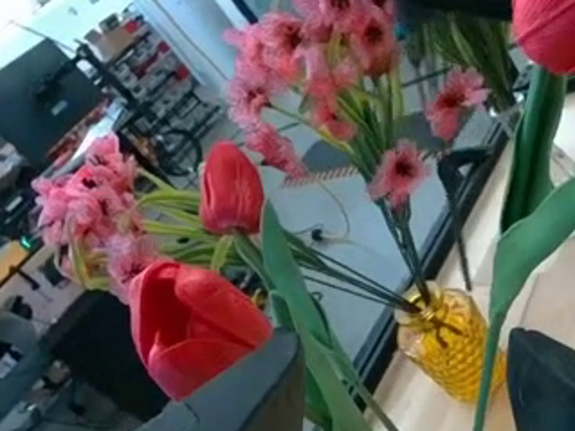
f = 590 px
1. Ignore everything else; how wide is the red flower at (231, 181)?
About 0.027 metres.
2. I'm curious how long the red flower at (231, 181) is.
About 0.042 metres.
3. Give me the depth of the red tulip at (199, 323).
About 0.131 metres.
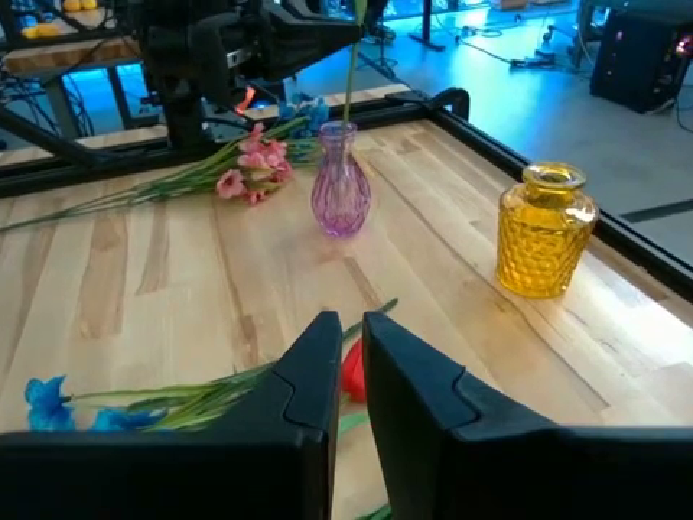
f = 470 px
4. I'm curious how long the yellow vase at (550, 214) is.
About 0.107 metres.
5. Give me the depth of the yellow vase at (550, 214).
About 0.350 metres.
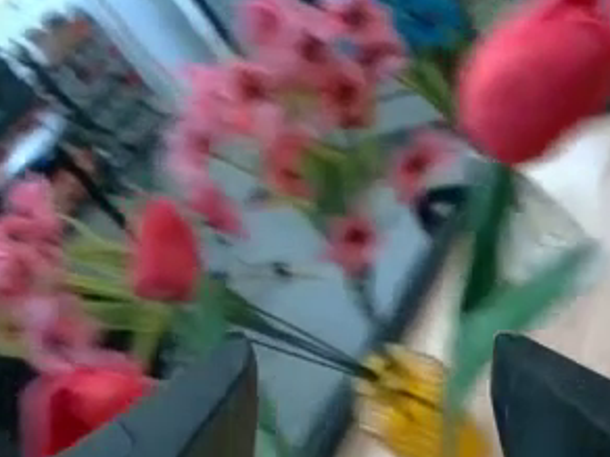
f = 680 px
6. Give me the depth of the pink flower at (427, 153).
About 0.292 metres.
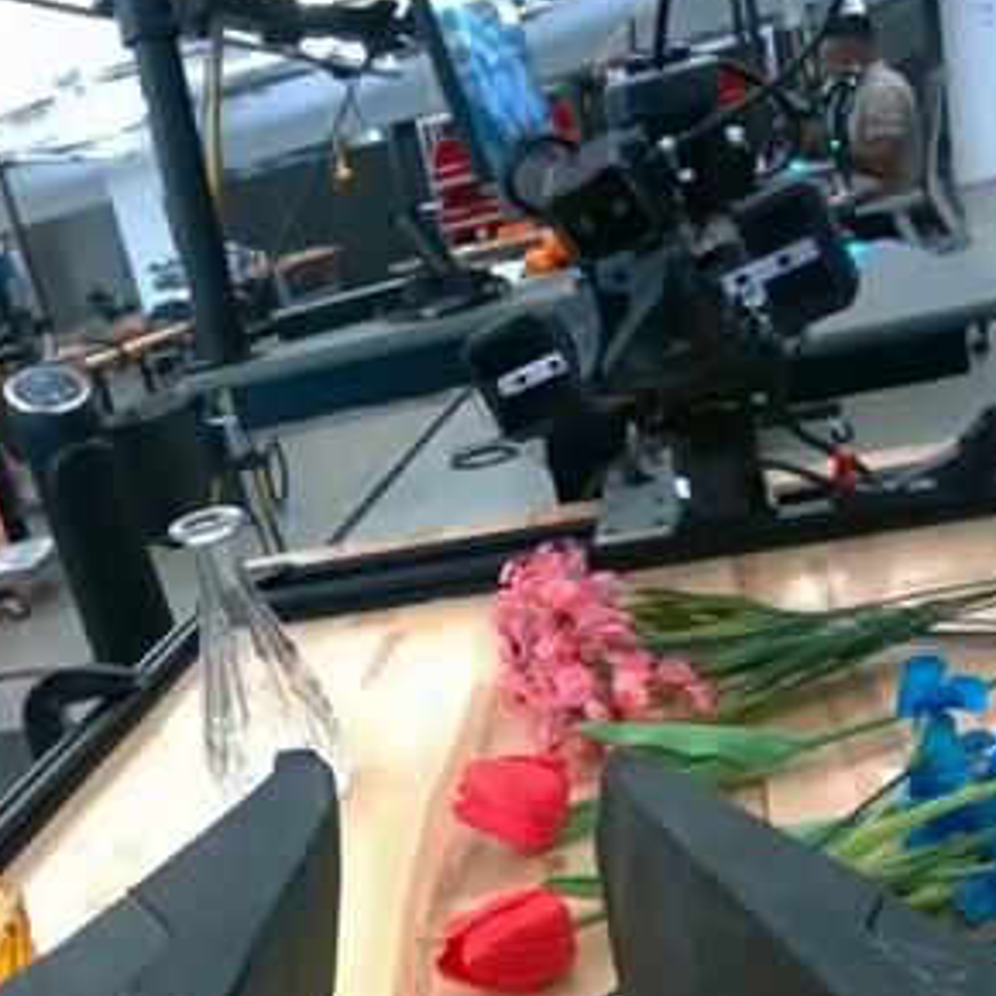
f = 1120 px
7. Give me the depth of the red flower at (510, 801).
About 0.441 metres.
